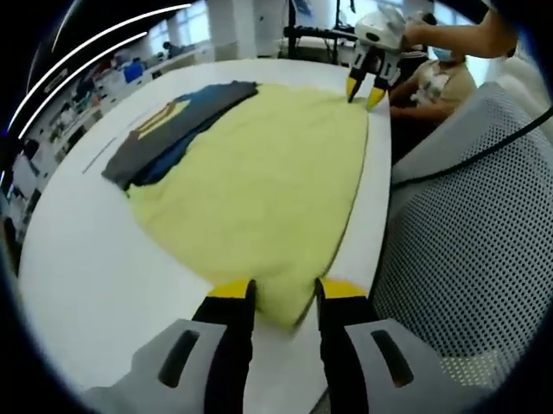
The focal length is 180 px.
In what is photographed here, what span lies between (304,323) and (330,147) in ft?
0.599

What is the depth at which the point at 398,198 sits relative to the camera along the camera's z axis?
6.54 inches

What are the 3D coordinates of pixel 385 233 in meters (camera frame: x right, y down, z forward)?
(0.097, 0.028, 0.155)

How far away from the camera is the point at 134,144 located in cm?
25.0

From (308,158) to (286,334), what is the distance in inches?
6.62

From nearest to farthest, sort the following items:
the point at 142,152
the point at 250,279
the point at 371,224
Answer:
the point at 250,279 < the point at 371,224 < the point at 142,152

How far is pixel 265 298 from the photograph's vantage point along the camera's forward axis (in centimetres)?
11.6

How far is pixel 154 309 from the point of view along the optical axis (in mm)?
106

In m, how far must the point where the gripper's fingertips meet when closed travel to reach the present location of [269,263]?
0.013

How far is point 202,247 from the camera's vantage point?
0.139 meters

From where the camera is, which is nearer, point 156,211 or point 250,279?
point 250,279

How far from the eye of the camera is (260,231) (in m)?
0.146

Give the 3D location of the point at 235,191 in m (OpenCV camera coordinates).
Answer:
(-0.046, -0.013, 0.171)

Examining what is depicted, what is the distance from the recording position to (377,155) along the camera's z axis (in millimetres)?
199

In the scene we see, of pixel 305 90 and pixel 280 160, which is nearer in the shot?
pixel 280 160

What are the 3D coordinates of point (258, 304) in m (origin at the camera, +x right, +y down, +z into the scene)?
(-0.018, 0.070, 0.113)

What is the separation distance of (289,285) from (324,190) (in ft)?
0.301

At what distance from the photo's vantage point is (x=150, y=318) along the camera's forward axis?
100 mm

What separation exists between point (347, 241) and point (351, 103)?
270 mm

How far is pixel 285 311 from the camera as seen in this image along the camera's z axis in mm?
110

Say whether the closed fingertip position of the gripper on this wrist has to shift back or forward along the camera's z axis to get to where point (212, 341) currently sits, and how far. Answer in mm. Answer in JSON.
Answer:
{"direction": "back", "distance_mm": 76}

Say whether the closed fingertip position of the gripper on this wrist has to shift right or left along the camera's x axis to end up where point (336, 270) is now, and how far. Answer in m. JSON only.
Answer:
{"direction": "right", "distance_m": 0.042}

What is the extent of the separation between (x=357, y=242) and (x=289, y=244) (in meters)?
0.056

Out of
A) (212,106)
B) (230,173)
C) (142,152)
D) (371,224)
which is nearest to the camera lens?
(371,224)

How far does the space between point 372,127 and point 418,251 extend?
0.203 meters

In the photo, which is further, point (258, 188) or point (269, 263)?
point (258, 188)

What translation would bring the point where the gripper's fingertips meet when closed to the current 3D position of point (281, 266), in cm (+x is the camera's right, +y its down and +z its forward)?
(0.1, -0.5, 0.5)
